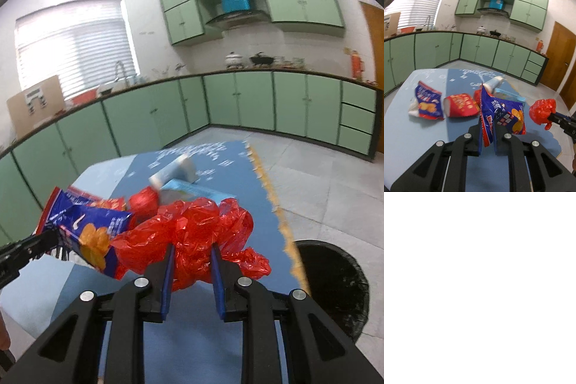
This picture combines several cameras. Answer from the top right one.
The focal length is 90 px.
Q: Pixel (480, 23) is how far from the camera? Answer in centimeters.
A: 203.6
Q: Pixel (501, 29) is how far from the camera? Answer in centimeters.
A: 194.8
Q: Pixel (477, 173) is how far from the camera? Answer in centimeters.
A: 12.6
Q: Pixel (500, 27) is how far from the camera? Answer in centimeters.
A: 191.9
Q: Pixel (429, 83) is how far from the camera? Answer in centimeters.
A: 33.2
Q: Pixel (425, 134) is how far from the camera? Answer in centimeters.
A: 17.1
